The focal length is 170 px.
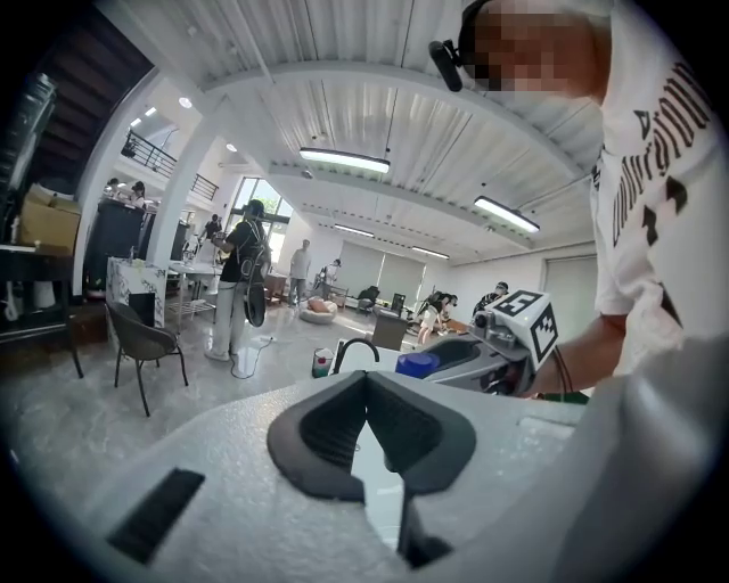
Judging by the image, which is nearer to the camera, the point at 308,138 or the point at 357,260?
the point at 308,138

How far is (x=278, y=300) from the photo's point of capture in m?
4.334

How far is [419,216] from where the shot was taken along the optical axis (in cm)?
365.5

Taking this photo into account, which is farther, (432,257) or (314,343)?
(432,257)

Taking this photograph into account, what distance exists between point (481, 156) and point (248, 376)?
3540mm

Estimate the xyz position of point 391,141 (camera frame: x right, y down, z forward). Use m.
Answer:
(0.344, -1.881, 1.799)

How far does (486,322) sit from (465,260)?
5439mm

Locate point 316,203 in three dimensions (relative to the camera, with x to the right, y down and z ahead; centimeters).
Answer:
(-128.8, -227.6, 423.7)

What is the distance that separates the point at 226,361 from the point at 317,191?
3715 mm

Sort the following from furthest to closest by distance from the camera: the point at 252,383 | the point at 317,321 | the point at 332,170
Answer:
the point at 317,321 → the point at 332,170 → the point at 252,383

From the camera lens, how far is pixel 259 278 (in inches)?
64.78

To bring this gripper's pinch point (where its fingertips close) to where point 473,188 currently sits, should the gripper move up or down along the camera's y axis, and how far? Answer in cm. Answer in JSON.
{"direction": "up", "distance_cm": 159.7}

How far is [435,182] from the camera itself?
237.5 cm

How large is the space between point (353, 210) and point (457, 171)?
279.0cm

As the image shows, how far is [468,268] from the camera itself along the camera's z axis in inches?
195.59

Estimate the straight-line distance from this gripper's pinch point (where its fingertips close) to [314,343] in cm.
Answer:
283.9

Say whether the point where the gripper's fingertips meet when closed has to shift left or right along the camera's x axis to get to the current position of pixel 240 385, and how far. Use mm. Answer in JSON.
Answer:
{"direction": "left", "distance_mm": 1111}

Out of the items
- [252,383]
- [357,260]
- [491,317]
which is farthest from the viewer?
[357,260]

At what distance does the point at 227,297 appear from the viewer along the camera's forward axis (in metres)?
1.456

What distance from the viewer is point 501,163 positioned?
1.491 metres

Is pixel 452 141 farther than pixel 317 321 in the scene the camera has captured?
No

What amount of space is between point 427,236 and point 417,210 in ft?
4.649

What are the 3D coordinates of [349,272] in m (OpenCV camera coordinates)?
(-0.446, -0.458, 4.994)

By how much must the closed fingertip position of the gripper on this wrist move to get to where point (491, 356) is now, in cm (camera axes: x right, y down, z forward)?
(12.7, 2.0, 4.2)

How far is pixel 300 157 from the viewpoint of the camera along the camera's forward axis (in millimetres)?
2452

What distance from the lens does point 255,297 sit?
1.629 meters

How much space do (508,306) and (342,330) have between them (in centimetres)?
375.0
